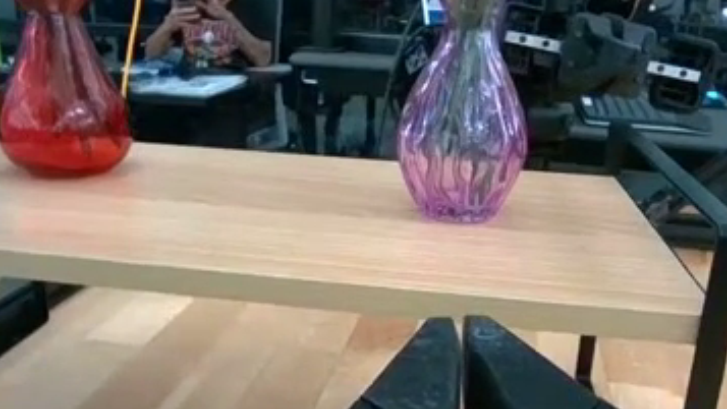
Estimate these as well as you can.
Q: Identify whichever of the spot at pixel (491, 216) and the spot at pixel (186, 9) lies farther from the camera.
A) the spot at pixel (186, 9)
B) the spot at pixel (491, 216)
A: A
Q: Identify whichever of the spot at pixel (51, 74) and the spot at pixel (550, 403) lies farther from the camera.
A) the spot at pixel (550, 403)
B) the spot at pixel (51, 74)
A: B
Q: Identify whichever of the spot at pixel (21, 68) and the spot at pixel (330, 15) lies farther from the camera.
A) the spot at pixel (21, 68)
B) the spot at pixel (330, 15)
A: B
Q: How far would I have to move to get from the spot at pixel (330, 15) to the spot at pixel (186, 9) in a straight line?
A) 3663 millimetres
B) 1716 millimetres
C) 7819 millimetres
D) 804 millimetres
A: B
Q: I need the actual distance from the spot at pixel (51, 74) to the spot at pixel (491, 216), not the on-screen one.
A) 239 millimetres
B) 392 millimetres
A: A
